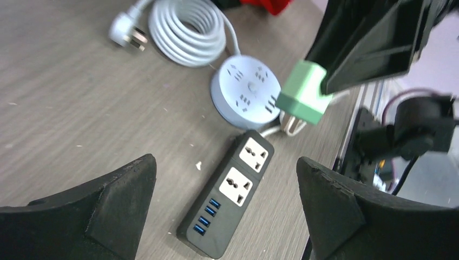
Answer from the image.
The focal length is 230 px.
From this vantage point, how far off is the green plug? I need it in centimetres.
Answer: 19.3 centimeters
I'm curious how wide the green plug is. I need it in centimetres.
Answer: 4.3 centimeters
